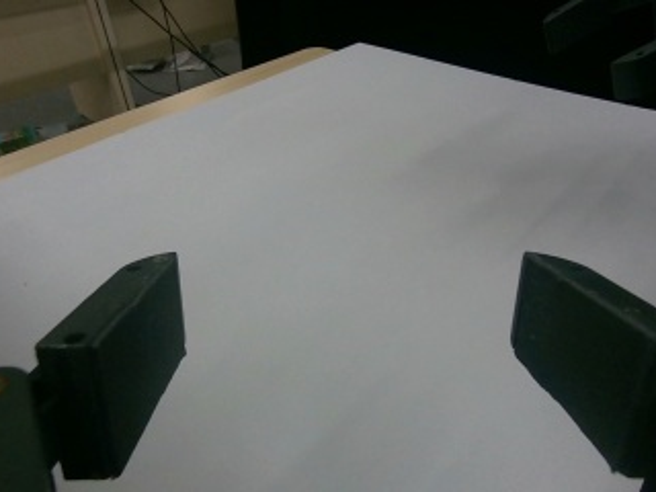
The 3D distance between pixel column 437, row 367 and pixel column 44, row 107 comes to 247cm.
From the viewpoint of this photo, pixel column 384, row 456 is 21cm away.
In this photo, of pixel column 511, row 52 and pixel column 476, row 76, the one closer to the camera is pixel column 476, row 76.
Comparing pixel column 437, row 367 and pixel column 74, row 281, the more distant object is pixel column 74, row 281.
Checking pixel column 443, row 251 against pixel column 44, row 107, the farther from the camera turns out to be pixel column 44, row 107.
